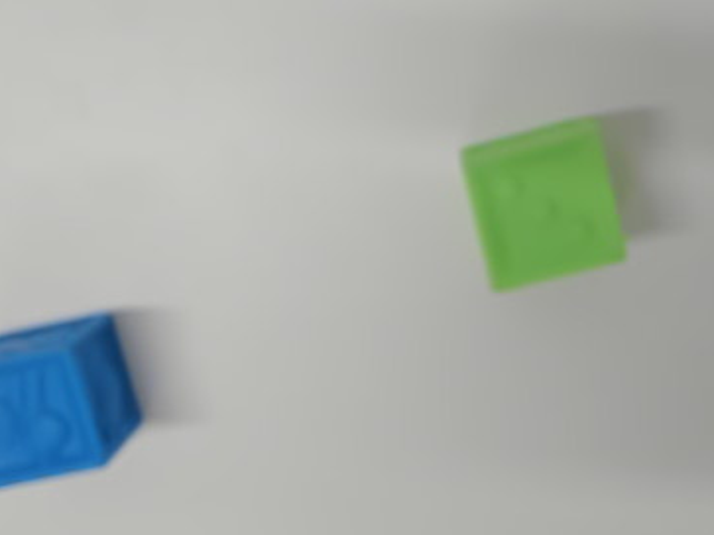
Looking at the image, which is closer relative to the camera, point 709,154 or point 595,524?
point 709,154

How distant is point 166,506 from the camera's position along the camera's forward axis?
46.9cm

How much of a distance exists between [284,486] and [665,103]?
241 millimetres

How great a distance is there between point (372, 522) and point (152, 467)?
0.104 metres

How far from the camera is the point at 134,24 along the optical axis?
43.2 cm

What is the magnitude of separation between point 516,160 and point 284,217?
114mm

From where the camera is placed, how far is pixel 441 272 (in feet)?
1.435

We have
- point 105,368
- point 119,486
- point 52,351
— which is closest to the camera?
point 52,351

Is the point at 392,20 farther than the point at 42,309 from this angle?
No

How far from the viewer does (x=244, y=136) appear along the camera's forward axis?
43.6 centimetres

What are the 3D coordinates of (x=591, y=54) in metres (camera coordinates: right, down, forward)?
(0.098, -0.089, 0.416)

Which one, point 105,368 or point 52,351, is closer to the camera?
point 52,351

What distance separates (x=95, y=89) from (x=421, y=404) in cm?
19.4

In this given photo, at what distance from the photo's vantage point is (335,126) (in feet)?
1.415

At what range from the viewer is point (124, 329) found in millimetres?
456

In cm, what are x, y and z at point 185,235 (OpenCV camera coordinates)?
(-7.4, -1.4, 44.6)

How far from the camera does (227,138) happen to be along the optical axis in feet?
1.433

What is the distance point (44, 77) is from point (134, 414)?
0.488 ft

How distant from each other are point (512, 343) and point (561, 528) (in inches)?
3.64

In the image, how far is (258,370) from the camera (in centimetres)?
45.3

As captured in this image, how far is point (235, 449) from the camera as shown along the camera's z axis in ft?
1.512

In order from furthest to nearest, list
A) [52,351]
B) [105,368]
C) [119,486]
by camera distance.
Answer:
[119,486] > [105,368] > [52,351]

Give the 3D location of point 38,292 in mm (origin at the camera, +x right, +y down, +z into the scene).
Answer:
(-139, 11, 456)
